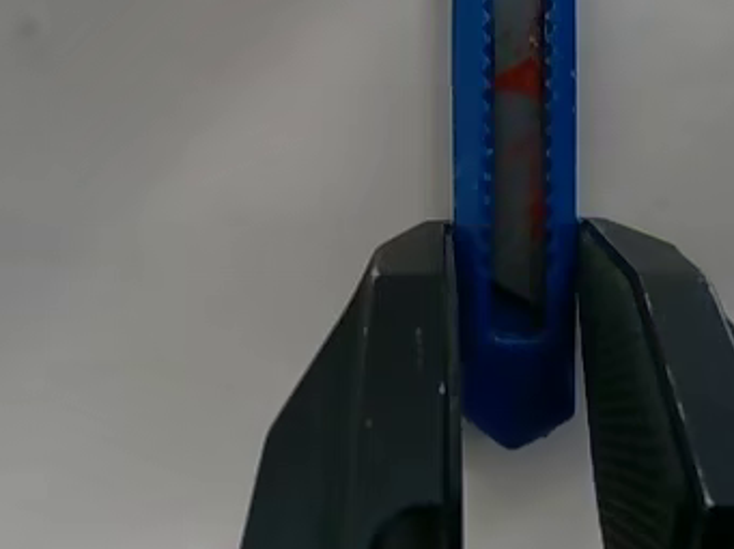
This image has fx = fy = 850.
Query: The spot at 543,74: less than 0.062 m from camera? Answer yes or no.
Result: no
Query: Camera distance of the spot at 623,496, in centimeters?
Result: 7.4 cm
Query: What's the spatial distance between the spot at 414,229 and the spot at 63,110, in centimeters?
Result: 4.8 cm
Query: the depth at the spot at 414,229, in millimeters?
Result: 92 mm
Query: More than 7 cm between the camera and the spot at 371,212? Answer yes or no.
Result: yes
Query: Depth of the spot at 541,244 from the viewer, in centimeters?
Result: 9.7 cm
